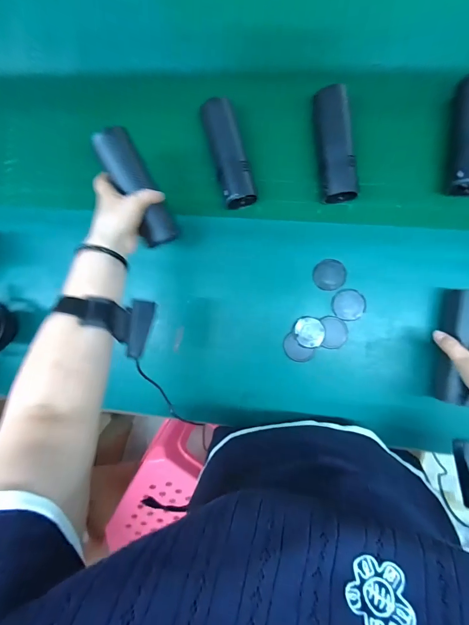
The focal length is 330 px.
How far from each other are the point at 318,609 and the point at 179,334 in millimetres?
435

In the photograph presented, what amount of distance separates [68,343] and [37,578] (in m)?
0.190

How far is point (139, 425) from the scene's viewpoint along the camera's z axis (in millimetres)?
1330

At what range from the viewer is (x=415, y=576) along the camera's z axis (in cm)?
18.6

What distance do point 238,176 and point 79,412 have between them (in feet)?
1.312

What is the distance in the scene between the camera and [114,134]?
44.7 centimetres

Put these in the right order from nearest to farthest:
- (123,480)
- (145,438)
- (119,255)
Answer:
(119,255) < (123,480) < (145,438)

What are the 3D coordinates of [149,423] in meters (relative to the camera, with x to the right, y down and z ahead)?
(-0.344, 0.451, 1.326)

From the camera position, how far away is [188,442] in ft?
3.054

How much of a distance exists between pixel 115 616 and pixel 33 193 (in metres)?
0.708

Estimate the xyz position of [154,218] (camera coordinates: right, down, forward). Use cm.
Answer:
(-11.4, -13.5, 47.0)

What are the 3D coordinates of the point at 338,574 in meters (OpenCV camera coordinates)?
(0.059, 0.148, 0.186)

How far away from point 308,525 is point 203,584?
7.0 cm

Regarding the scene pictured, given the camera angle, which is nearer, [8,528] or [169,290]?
[8,528]

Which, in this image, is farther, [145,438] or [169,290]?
[145,438]

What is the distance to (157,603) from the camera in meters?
0.165

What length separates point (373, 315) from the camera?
521mm

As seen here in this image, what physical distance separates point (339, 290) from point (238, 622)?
1.438ft

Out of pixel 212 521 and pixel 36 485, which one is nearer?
pixel 212 521

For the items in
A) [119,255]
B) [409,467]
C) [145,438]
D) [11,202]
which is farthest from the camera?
[145,438]

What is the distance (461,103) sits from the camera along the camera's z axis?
19.83 inches

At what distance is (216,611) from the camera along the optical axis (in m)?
0.165

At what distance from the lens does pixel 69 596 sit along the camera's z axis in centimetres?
16.2
